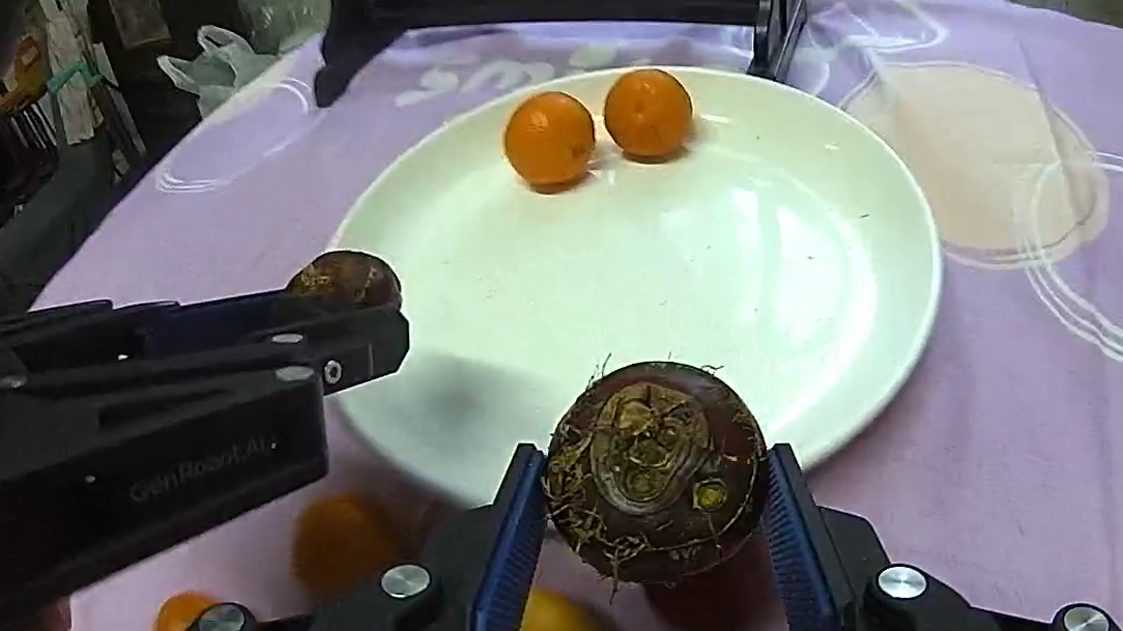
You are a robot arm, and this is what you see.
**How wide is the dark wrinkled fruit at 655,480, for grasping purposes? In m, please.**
0.039 meters

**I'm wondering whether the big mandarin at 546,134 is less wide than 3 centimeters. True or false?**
false

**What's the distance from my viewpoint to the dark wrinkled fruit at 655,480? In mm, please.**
105 millimeters

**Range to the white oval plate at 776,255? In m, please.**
0.267 meters

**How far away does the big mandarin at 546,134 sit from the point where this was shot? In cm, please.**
28.9 centimeters

